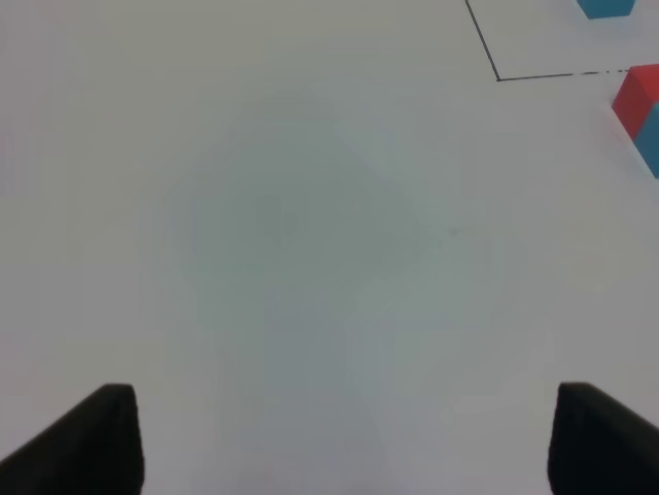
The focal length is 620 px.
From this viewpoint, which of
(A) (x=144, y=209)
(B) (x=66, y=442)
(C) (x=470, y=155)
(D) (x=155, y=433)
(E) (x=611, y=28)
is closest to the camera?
(B) (x=66, y=442)

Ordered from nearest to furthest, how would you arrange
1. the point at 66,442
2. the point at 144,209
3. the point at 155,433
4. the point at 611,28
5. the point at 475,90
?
the point at 66,442
the point at 155,433
the point at 144,209
the point at 475,90
the point at 611,28

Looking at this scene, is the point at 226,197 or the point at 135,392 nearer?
the point at 135,392

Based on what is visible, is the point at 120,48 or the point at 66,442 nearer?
the point at 66,442

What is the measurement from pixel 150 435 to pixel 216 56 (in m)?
0.324

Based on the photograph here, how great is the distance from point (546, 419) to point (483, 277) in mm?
99

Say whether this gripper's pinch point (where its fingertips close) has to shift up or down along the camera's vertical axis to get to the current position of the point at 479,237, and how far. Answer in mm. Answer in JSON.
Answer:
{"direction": "up", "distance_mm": 40}

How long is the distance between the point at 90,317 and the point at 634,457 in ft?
1.142

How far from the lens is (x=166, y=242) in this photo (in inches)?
16.56

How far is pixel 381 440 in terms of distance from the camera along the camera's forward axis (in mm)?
347

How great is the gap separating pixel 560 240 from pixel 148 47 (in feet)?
1.208

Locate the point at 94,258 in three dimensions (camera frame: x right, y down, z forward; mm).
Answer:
(-158, 4, 411)

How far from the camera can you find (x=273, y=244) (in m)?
0.423

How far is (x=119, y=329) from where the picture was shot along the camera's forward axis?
1.253 feet

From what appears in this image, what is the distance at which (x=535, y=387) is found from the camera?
369 millimetres

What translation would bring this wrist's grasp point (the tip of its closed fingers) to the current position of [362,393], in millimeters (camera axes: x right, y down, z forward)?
(13, 52, 239)

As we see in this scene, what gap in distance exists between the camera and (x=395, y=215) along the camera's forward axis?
0.442 m

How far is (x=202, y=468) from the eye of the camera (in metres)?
0.336

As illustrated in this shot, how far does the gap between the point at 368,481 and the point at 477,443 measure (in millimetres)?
65

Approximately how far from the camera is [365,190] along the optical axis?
454mm

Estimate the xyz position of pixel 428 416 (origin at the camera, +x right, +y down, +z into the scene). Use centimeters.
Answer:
(5.3, 9.3, 35.6)

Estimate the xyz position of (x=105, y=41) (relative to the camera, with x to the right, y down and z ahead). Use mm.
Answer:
(-195, -178, 536)

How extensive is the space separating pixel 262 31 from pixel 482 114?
0.679ft

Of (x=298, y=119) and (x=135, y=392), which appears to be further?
(x=298, y=119)

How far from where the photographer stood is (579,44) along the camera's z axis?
1.821 ft

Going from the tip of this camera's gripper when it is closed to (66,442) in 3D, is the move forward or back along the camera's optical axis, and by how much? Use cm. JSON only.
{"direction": "back", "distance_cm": 2.6}

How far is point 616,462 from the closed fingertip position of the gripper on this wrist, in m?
0.048
